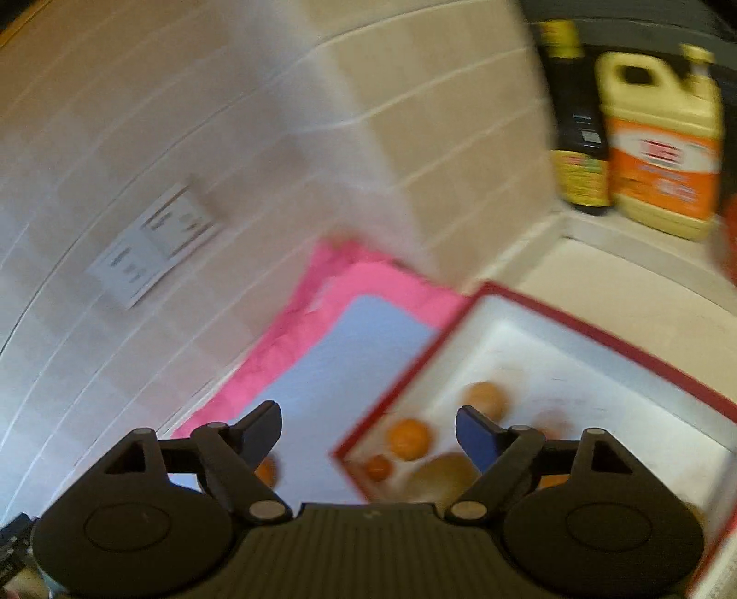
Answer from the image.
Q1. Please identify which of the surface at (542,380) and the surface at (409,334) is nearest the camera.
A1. The surface at (542,380)

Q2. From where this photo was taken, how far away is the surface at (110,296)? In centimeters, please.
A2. 36.3 cm

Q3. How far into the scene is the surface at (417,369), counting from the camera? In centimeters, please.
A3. 31.5 cm

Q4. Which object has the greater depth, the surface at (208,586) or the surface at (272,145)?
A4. The surface at (272,145)

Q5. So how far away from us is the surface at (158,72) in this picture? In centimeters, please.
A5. 27.2 cm

